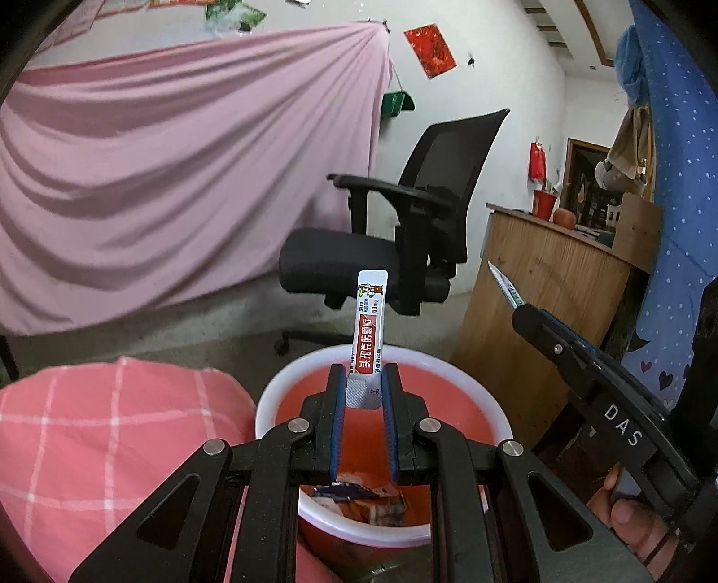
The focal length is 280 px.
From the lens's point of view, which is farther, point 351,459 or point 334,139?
point 334,139

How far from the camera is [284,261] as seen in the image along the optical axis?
25.05 inches

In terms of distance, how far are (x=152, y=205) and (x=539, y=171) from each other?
282.2 centimetres

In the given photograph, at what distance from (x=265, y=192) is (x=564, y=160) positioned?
369.6cm

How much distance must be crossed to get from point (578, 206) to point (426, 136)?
3.299 metres

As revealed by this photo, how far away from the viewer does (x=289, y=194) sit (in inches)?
37.11

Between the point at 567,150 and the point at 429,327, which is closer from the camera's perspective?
the point at 429,327

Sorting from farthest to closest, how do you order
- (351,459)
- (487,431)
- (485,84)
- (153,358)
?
1. (485,84)
2. (153,358)
3. (351,459)
4. (487,431)

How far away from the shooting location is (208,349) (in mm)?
1006

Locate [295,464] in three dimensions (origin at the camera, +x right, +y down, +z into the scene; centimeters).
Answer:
(-1.7, 4.3, 6.2)

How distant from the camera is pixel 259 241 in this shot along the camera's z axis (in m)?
0.958

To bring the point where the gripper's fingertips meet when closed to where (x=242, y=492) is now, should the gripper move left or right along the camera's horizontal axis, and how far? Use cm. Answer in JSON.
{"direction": "left", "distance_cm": 3.3}

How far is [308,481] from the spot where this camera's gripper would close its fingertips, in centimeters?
7.1

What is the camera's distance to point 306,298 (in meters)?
1.246

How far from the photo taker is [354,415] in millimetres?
383

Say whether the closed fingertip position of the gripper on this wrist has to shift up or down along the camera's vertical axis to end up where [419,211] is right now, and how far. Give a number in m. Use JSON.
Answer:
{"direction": "up", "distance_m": 0.204}

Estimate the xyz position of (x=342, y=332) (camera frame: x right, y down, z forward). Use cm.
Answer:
(-8.2, 13.8, 129.9)

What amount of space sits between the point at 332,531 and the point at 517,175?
258.2 centimetres

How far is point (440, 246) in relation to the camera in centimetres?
69.7

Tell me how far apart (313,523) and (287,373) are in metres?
0.179

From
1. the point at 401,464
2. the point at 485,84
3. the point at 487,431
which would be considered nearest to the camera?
the point at 401,464

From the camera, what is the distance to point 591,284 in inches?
17.90

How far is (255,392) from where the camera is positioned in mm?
882

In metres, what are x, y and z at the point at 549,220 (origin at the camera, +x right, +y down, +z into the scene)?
(0.505, -0.220, 0.585)

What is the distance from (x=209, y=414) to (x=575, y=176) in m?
4.127

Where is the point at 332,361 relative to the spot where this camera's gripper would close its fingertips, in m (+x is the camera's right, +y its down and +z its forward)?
(-0.035, 0.042, 0.224)

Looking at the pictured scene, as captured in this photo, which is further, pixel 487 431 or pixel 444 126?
pixel 444 126
